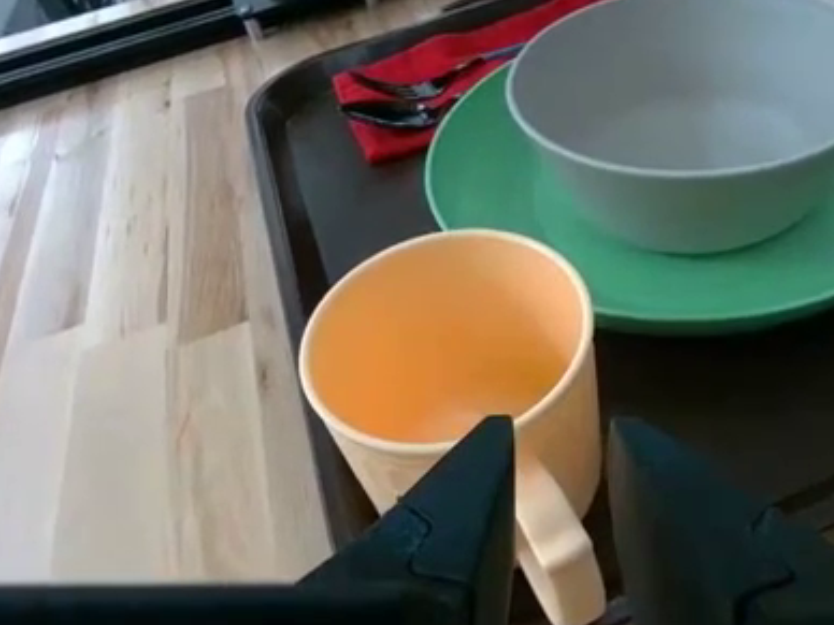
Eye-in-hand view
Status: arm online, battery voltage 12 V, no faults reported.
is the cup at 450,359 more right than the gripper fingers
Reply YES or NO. NO
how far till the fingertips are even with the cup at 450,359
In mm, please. 145 mm
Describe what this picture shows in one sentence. A dark gripper reaches around the handle of a light orange mug on a dark tray, with a grey bowl on a green plate and cutlery on a red napkin nearby, all on a wooden table.
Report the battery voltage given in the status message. 12 V
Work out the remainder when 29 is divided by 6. 5
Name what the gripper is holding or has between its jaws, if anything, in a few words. The handle of a light orange mug
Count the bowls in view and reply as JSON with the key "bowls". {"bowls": 1}
